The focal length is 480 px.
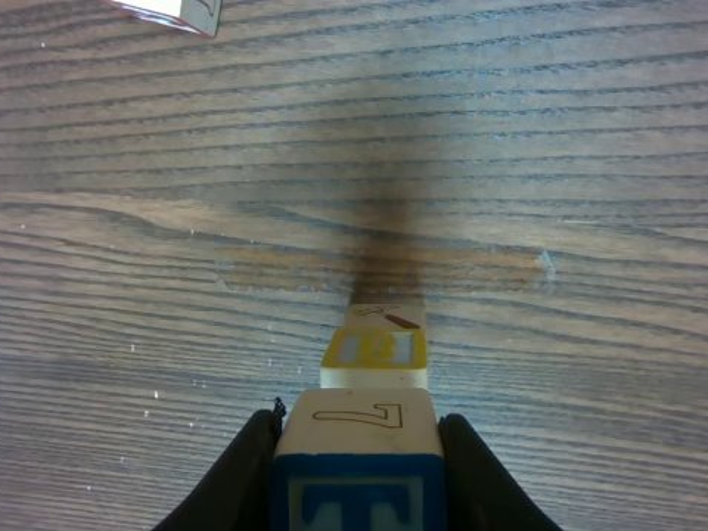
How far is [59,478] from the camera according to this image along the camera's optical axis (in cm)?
22.7

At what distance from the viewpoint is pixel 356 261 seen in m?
0.186

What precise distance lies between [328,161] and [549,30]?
89 millimetres

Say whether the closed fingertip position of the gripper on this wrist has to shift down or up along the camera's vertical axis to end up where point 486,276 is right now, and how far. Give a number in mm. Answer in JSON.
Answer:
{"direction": "up", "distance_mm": 30}

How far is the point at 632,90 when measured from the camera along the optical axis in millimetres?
160

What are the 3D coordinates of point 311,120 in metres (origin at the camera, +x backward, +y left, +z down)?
(-0.176, 0.015, -0.053)

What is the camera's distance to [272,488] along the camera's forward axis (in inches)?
3.05

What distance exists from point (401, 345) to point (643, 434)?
122 mm

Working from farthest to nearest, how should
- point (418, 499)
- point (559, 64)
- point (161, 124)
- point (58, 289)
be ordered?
point (58, 289)
point (161, 124)
point (559, 64)
point (418, 499)

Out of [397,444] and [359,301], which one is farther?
[359,301]

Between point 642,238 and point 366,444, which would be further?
point 642,238

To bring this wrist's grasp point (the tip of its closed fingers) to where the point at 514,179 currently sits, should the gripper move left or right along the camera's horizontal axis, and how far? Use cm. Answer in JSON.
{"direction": "right", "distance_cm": 5.4}

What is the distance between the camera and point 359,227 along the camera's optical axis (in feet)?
0.600

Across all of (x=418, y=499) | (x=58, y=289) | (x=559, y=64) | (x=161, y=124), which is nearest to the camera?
(x=418, y=499)

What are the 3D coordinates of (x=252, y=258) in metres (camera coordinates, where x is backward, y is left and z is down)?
(-0.191, 0.039, -0.003)

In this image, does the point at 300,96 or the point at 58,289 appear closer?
the point at 300,96

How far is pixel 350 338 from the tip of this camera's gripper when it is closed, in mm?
57

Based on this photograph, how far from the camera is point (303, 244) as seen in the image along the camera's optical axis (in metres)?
0.187

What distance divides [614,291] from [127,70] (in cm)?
20.0

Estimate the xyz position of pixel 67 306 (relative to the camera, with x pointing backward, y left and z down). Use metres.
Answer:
(-0.205, 0.120, 0.017)

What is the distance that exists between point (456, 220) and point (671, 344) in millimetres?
97

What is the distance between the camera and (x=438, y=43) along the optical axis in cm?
16.5

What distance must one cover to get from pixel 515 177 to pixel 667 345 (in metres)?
0.089

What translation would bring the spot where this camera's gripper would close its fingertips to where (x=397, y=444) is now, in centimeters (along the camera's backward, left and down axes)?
(1.6, -0.3, -0.5)

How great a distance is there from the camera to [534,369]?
188mm

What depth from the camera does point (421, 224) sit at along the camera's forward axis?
0.590 ft

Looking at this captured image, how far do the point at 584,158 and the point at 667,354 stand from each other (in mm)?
84
